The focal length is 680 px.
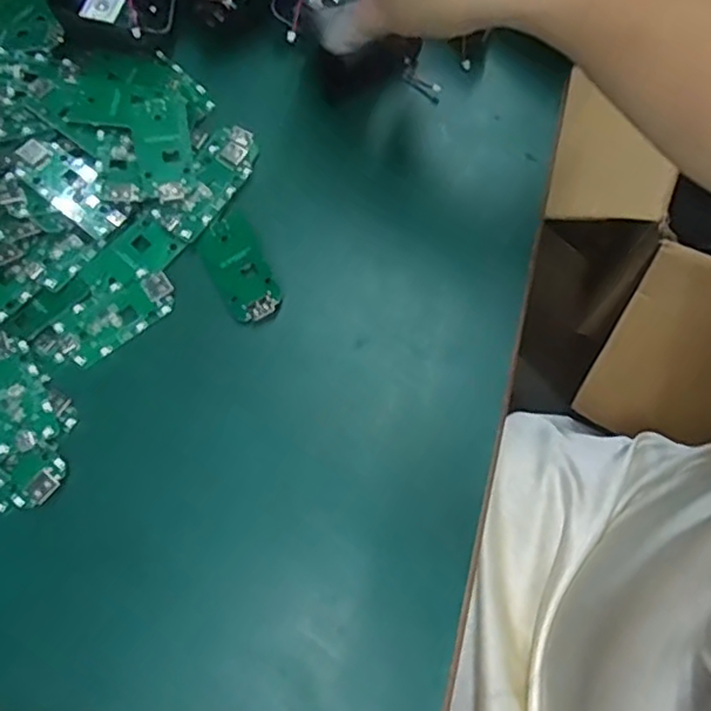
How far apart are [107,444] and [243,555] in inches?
3.51

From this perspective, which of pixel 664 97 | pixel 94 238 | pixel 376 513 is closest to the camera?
pixel 664 97

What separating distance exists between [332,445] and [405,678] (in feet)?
0.37

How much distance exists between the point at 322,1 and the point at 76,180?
18.4cm

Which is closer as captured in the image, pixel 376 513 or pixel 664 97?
pixel 664 97

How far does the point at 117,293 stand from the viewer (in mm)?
364

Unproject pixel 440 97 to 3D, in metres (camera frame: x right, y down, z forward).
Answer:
(0.051, -0.155, 0.408)

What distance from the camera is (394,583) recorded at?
1.059 feet

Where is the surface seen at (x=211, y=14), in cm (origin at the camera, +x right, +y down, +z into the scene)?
(-8.9, -21.1, 42.1)

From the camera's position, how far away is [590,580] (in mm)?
412

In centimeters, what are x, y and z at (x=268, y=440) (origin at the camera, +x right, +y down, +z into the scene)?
(-4.4, 4.3, 34.3)

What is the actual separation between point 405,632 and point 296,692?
0.06 metres

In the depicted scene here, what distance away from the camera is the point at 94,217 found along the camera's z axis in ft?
1.21

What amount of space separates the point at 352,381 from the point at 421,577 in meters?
0.10

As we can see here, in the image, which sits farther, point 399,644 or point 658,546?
point 658,546

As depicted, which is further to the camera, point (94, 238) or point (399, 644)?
point (94, 238)

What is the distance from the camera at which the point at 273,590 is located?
0.32 meters

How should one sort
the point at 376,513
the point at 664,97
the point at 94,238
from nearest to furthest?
the point at 664,97 → the point at 376,513 → the point at 94,238

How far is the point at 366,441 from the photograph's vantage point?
1.140 ft

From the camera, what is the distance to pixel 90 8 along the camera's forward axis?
41.2cm

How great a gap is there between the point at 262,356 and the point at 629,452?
291 millimetres

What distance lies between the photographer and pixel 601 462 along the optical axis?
48.4 centimetres

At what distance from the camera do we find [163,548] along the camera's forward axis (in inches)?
12.64
